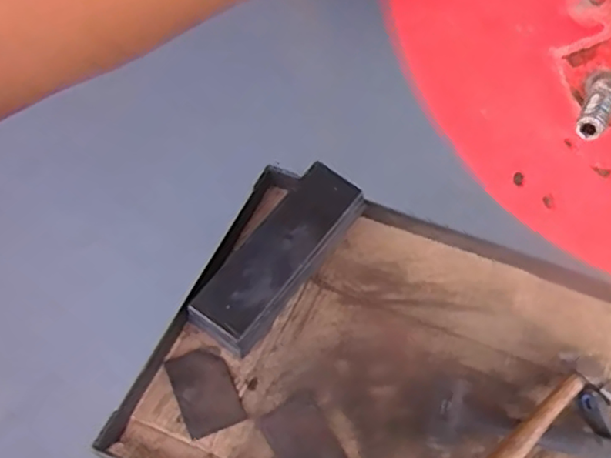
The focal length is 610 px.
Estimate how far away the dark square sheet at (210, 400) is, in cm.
75.5
